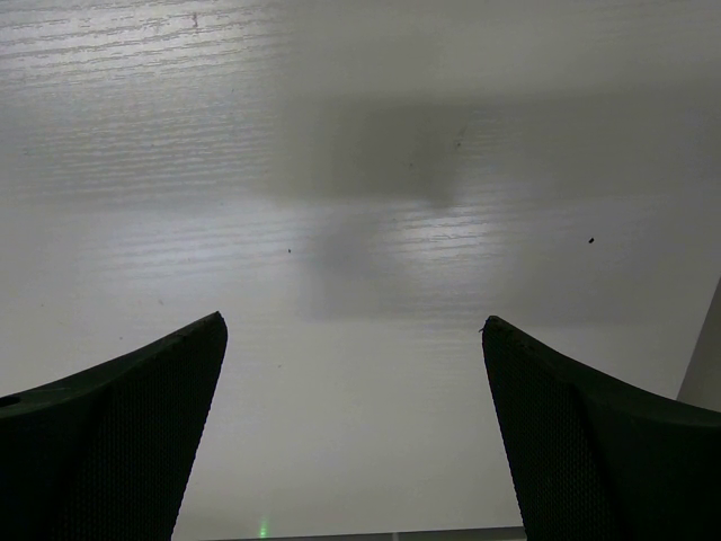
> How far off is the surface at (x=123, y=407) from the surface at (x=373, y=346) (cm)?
14.0 centimetres
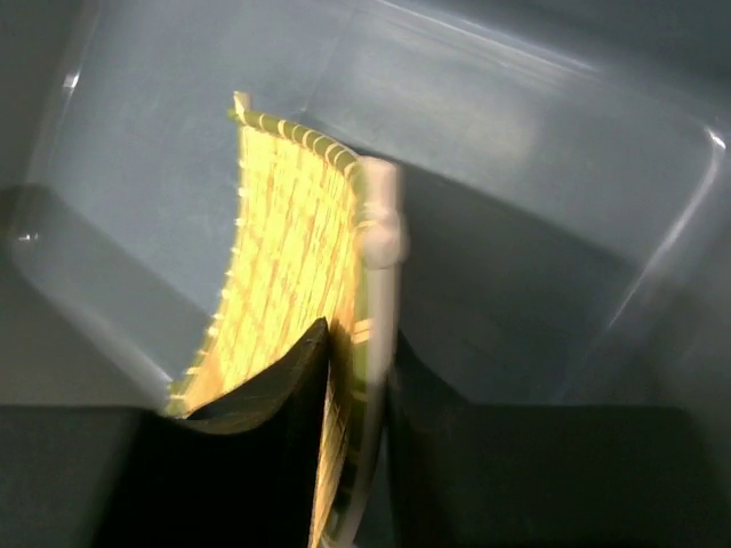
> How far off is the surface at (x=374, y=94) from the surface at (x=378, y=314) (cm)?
17.8 centimetres
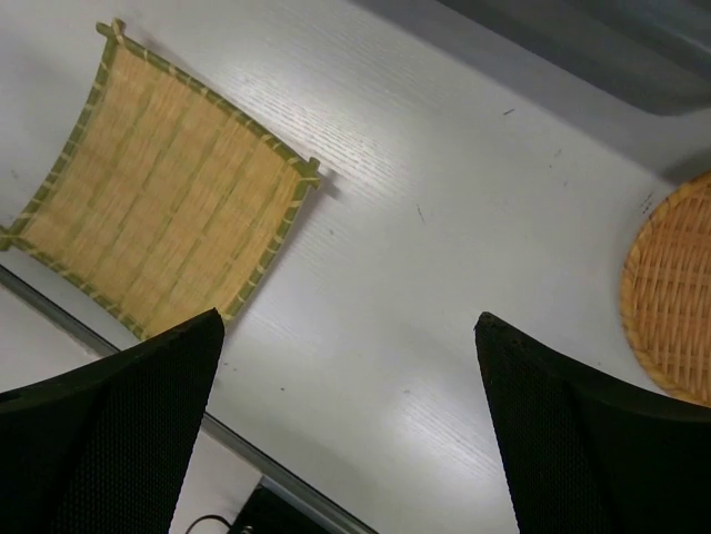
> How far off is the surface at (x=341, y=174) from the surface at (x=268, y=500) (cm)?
28.4 centimetres
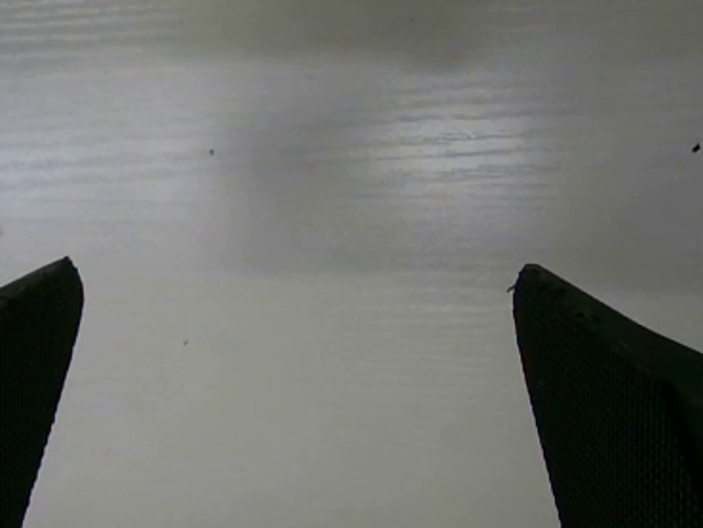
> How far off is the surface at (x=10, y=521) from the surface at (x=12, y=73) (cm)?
11.5 centimetres
